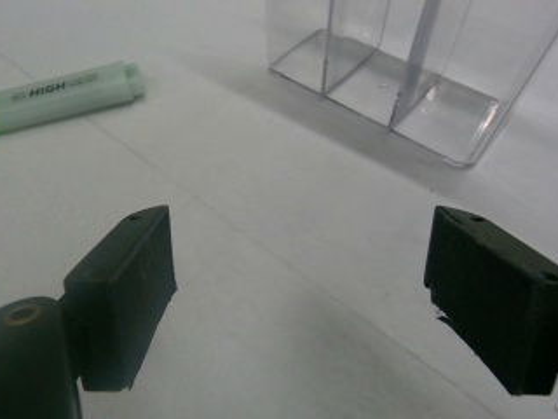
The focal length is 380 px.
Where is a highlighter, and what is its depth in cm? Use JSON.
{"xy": [18, 103], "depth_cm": 19.9}
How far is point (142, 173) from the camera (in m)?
0.186
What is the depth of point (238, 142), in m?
0.195
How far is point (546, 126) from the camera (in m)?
0.192
